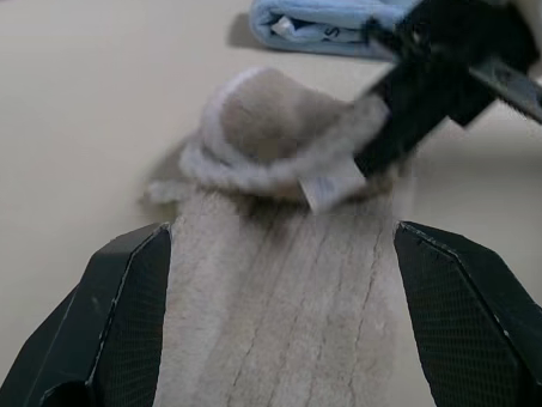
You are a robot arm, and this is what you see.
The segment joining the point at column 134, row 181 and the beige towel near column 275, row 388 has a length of 13 centimeters.
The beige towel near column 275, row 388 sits 15 centimeters from the camera.
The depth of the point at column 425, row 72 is 20 centimeters.
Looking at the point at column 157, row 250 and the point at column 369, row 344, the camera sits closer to the point at column 157, row 250.
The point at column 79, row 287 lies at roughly 7 centimeters from the camera.
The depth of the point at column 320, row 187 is 20 centimeters.
